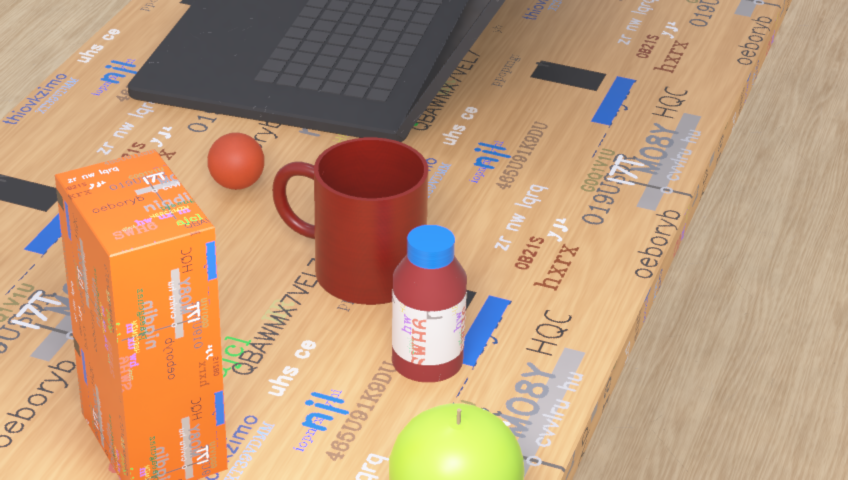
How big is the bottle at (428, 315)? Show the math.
Physical span ≈ 10.6 cm
Endpoints: (426, 382), (431, 225)
Span in pixels = √((431 − 426)² + (382 − 225)²) = 157 px
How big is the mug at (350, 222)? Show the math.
Physical span ≈ 11.2 cm
Endpoints: (350, 140), (350, 301)
Span in pixels = 301 − 140 = 161 px
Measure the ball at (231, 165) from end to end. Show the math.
Physical span ≈ 4.1 cm
Endpoints: (216, 181), (255, 141)
Span in pixels = √((255 − 216)² + (181 − 141)²) = 56 px
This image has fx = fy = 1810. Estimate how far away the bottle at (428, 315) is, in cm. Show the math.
Depth = focal length × physical span / span in pixels = 1810 × 10.6 / 157 = 122.2 cm
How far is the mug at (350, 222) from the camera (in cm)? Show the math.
Depth = focal length × physical span / span in pixels = 1810 × 11.2 / 161 = 125.9 cm
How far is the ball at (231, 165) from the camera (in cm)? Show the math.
Depth = focal length × physical span / span in pixels = 1810 × 4.1 / 56 = 132.5 cm
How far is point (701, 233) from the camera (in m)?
2.481
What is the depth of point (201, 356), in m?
1.056
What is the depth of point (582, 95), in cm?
148.8
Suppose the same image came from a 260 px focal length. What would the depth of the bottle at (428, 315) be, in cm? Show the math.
Depth = focal length × physical span / span in pixels = 260 × 10.6 / 157 = 17.6 cm
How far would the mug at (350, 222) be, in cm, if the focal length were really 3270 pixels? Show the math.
Depth = focal length × physical span / span in pixels = 3270 × 11.2 / 161 = 227.5 cm
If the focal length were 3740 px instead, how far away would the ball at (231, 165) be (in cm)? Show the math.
Depth = focal length × physical span / span in pixels = 3740 × 4.1 / 56 = 273.8 cm
